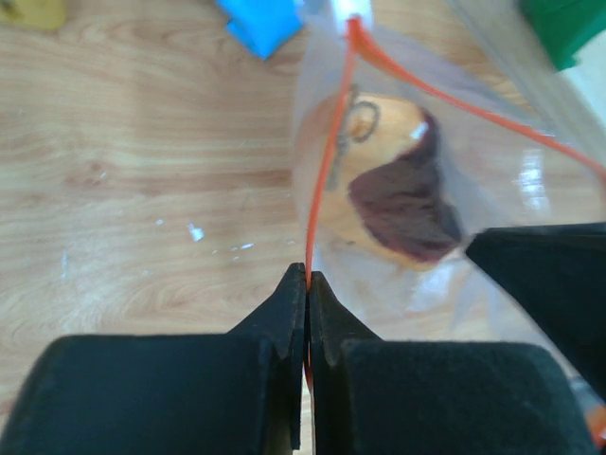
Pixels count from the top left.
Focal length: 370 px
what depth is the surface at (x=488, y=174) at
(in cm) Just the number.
39.1
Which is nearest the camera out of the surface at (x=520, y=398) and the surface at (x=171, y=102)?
surface at (x=520, y=398)
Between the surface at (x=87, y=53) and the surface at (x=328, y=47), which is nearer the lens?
surface at (x=87, y=53)
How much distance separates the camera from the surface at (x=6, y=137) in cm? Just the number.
24.5
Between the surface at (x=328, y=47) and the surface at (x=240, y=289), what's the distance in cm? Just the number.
22.1
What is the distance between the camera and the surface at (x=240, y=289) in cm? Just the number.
30.8
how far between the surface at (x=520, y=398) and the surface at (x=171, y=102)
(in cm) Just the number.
29.9
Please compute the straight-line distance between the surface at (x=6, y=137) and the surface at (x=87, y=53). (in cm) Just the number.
8.0
